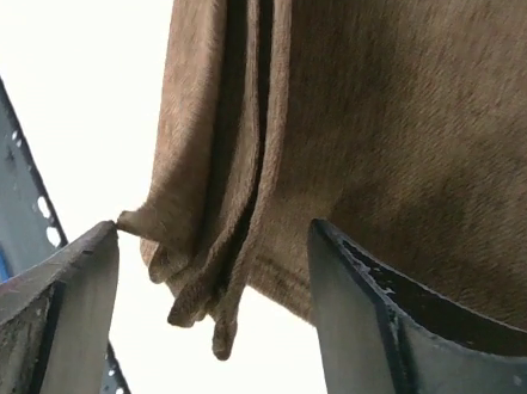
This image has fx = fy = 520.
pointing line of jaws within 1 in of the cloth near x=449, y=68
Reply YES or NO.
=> NO
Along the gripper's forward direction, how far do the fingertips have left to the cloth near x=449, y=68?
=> 0.020 m
